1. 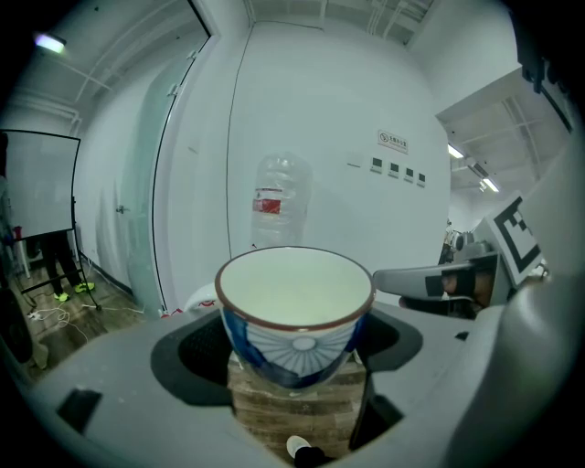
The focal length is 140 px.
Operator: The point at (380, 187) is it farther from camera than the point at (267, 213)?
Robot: yes
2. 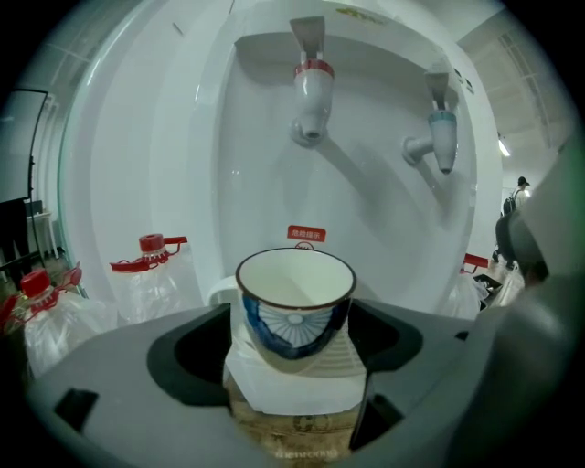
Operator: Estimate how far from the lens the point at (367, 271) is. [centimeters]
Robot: 12.4
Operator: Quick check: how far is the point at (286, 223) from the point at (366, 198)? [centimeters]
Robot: 7.2
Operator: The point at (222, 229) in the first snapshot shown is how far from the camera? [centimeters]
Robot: 77.5
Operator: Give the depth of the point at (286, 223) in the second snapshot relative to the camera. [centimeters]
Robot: 11.3
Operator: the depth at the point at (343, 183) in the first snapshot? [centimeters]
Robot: 76.4
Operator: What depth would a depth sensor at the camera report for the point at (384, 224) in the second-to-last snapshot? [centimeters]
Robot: 80.7
